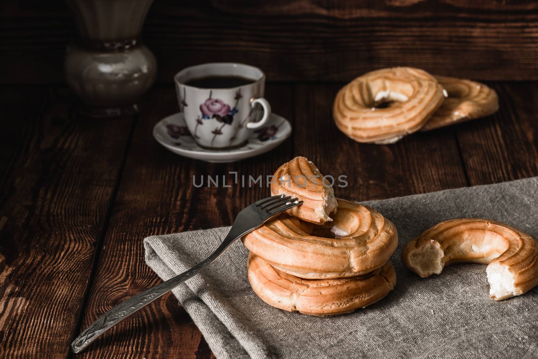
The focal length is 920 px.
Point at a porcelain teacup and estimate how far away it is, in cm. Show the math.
Pixel: (222, 104)
Edges: (177, 94), (268, 115)
Apparent size = √((268 - 177)² + (115 - 94)²) = 93 px
Real size ≈ 7.8 cm
Distance from the camera = focal length × real size / apparent size = 920 × 7.8 / 93 = 77.2 cm
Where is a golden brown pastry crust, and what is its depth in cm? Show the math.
Pixel: (323, 245)
Edges: (249, 249), (396, 238)
Apparent size = √((396 - 249)² + (249 - 238)²) = 147 px
Real size ≈ 8.8 cm
Distance from the camera = focal length × real size / apparent size = 920 × 8.8 / 147 = 55.1 cm
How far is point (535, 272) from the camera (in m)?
0.555
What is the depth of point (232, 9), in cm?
92.2
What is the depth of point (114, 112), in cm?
86.4
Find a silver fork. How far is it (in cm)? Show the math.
Pixel: (156, 291)
Edges: (71, 349), (290, 196)
Apparent size = √((290 - 71)² + (349 - 196)²) = 267 px
Real size ≈ 16.3 cm
Distance from the camera = focal length × real size / apparent size = 920 × 16.3 / 267 = 56.2 cm
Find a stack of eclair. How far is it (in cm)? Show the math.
Pixel: (320, 249)
Edges: (271, 193), (378, 300)
Apparent size = √((378 - 271)² + (300 - 193)²) = 151 px
Real size ≈ 9.0 cm
Distance from the camera = focal length × real size / apparent size = 920 × 9.0 / 151 = 54.8 cm
